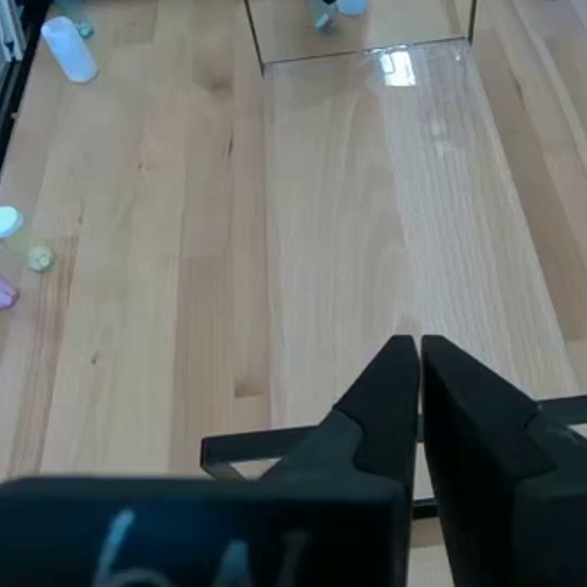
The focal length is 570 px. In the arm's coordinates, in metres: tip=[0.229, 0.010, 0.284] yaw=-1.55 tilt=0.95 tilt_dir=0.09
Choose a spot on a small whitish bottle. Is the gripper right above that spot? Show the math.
Small whitish bottle: at (4, 226)
Going straight down, the gripper lands at: (420, 555)
Offset right in the picture ~ -0.314 m
Offset up in the picture ~ 0.226 m
Picture right, in the arm's axes = (cos(yaw), sin(yaw)) = (cos(-1.55), sin(-1.55)) = (0.021, -1.000)
Picture up, in the arm's axes = (-sin(yaw), cos(yaw)) = (1.000, 0.021)
Move = offset right * picture right + offset up * picture up = -0.314 * (0.021, -1.000) + 0.226 * (1.000, 0.021) = (0.219, 0.319) m
Target = tip + move = (0.229, 0.010) + (0.219, 0.319) = (0.448, 0.329) m
Length of the move = sqrt(0.219**2 + 0.319**2) = 0.387 m
Lined up (within 0.02 m)? 0.387 >= 0.02, so no
